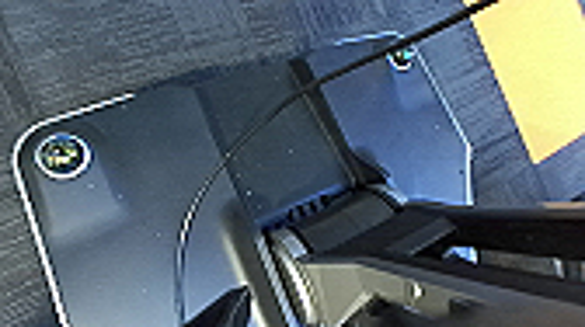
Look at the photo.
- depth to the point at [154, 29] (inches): 27
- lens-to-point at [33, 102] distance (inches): 23
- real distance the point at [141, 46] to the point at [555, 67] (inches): 54
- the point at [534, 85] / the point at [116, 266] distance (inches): 53
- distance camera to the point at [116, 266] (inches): 14
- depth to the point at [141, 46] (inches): 27
